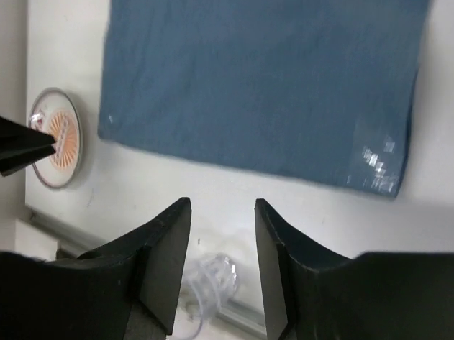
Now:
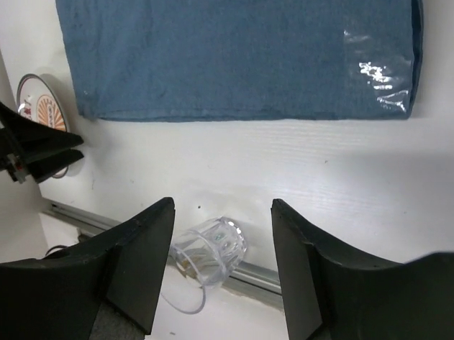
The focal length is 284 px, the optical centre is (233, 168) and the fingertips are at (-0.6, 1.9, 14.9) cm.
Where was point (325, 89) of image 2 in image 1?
[334, 162]
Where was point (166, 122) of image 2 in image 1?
[185, 159]
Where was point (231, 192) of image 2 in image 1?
[230, 232]
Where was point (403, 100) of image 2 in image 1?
[393, 184]
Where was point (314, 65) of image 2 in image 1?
[328, 143]
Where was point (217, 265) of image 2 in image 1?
[213, 297]
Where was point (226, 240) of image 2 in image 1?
[220, 276]
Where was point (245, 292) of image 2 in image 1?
[226, 330]
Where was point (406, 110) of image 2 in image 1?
[394, 191]
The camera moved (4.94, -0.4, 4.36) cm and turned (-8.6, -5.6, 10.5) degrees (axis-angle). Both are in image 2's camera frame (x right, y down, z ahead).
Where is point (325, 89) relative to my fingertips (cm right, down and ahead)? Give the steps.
Match in image 1: (334, 162)
Lens distortion: small
With the camera's turn undone = (334, 162) rotated by (8.6, 5.6, -10.5) degrees = (362, 96)
Disparity in x = 362 - 325 = 37 px
Pixels from centre = 362 - 233 = 129 px
Depth = (focal length * move right - pixels from centre * move ahead) / disparity = (284 * 4.94 - 129 * 4.36) / 37 = (1402.96 - 562.44) / 37 = 840.52 / 37 = 22.7 cm
Right of the camera = (x - centre x) * depth / focal length = (325 - 233) * 22.7 / 284 = 7.4 cm
Down from the camera = (y - centre y) * depth / focal length = (89 - 168) * 22.7 / 284 = -6.3 cm
Offset = (right, down, depth) - fingertips = (7.4, -6.3, 22.7) - (-0.6, 1.9, 14.9) = (8.0, -8.2, 7.8) cm
Between the fingers? no
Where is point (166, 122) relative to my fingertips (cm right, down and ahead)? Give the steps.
Match in image 1: (185, 159)
Lens distortion: small
With the camera's turn undone = (185, 159) rotated by (8.6, 5.6, -10.5) degrees = (208, 123)
Disparity in x = 208 - 166 = 42 px
Pixels from centre = 208 - 233 = -25 px
Depth = (focal length * move right - pixels from centre * move ahead) / disparity = (284 * 4.94 - (-25) * 4.36) / 42 = (1402.96 - (-109)) / 42 = 1511.96 / 42 = 36.0 cm
Right of the camera = (x - centre x) * depth / focal length = (166 - 233) * 36.0 / 284 = -8.5 cm
Down from the camera = (y - centre y) * depth / focal length = (122 - 168) * 36.0 / 284 = -5.8 cm
Offset = (right, down, depth) - fingertips = (-8.5, -5.8, 36.0) - (-0.6, 1.9, 14.9) = (-7.9, -7.7, 21.1) cm
Between the fingers? no
